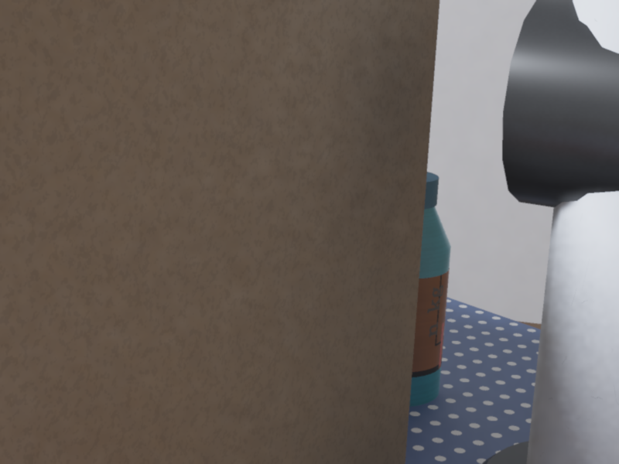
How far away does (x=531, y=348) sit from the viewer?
0.635m

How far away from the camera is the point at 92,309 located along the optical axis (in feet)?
0.942

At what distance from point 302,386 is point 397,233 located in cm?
7.6

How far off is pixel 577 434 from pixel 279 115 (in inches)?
5.63

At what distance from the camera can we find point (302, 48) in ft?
1.147

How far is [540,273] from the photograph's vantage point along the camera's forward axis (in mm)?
3114

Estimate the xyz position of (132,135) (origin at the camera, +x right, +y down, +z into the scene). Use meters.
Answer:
(-0.045, -0.024, 0.288)

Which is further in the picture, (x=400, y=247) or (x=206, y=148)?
(x=400, y=247)

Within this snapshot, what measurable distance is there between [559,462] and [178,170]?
0.168 m

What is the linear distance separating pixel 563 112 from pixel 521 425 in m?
0.229

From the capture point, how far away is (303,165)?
14.27 inches

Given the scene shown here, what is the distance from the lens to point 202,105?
1.021ft

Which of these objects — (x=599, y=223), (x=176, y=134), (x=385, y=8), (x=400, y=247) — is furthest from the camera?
(x=400, y=247)

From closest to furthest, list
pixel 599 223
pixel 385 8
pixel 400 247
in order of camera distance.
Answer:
1. pixel 599 223
2. pixel 385 8
3. pixel 400 247

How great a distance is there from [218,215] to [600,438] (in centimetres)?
14.7

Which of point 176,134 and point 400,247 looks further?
point 400,247

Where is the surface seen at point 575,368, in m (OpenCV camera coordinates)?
(0.086, 0.044, 0.371)

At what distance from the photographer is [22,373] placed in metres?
0.269

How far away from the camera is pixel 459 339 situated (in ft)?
2.112

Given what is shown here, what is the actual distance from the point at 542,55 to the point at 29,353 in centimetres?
17.9

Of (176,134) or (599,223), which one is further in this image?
(599,223)

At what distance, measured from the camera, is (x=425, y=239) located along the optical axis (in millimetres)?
533

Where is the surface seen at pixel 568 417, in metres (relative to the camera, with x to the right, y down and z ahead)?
(0.085, 0.061, 0.376)
